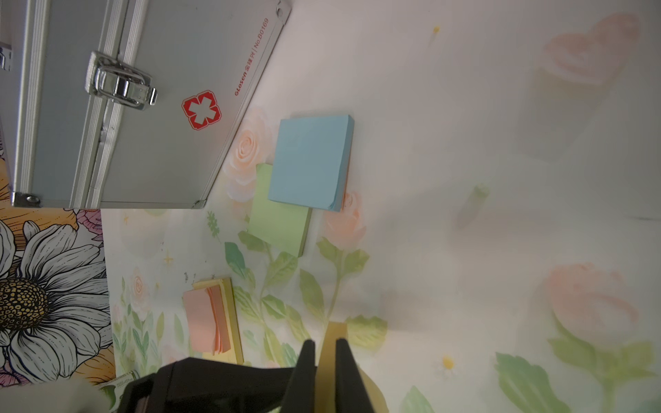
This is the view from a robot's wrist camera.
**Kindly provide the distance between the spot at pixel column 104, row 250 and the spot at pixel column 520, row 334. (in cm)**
approximately 76.9 cm

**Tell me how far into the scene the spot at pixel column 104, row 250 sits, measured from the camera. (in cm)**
approximately 55.3 cm

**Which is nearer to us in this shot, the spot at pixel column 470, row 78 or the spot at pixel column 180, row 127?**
the spot at pixel column 470, row 78

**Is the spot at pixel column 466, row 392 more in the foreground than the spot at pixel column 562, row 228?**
no

